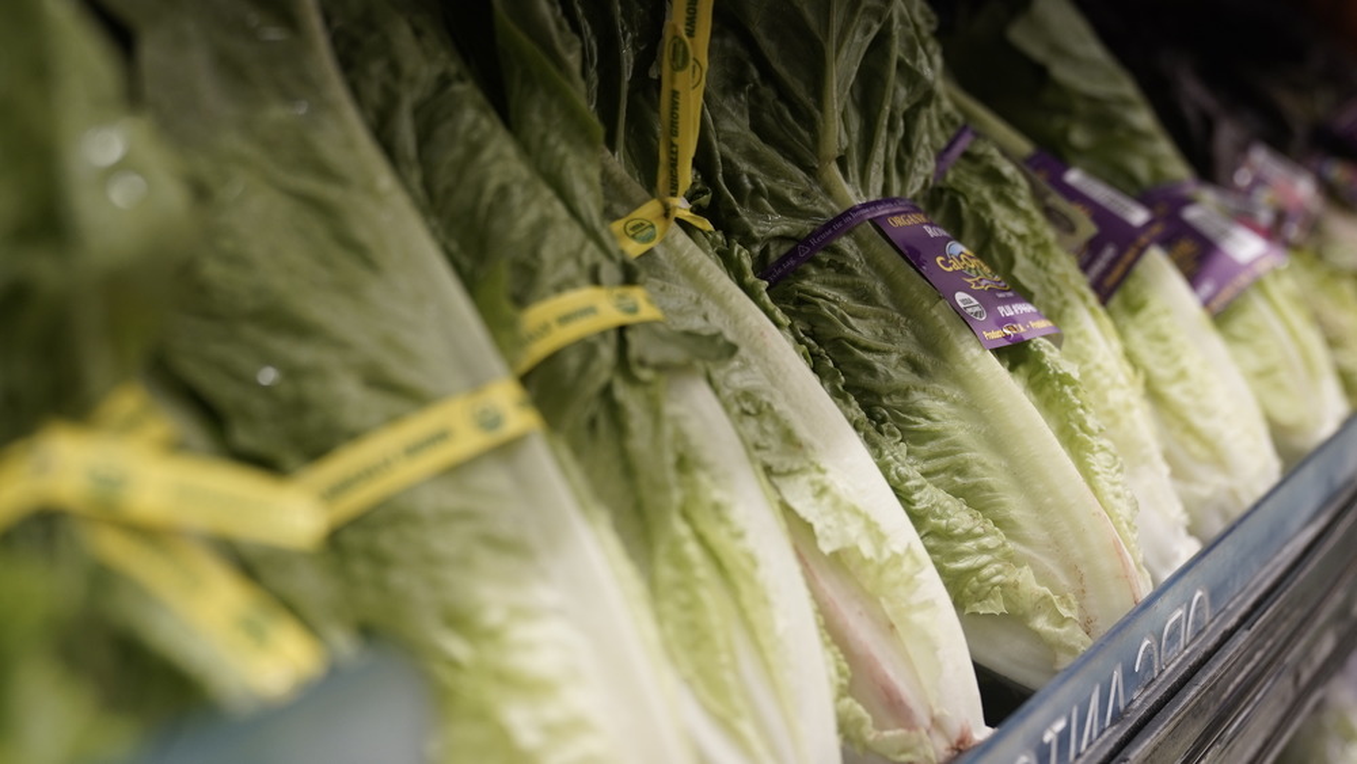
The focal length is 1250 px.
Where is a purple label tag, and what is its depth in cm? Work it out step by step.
Position in the image: (935, 266)
Edges: (827, 223), (1057, 329)
Apparent span = sqrt((1057 - 827)^2 + (329 - 223)^2) = 253 px
Physical span ≈ 10.1 cm
Distance = focal length * physical span / apparent span = 1250 * 10.1 / 253 = 49.9 cm
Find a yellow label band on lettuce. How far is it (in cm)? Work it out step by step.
Position in the image: (170, 490)
Edges: (31, 457), (327, 523)
Apparent span = sqrt((327 - 31)^2 + (523 - 457)^2) = 303 px
Physical span ≈ 7.5 cm
Distance = focal length * physical span / apparent span = 1250 * 7.5 / 303 = 30.9 cm
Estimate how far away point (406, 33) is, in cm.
40.0
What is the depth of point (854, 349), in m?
0.486
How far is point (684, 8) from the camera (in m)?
0.443
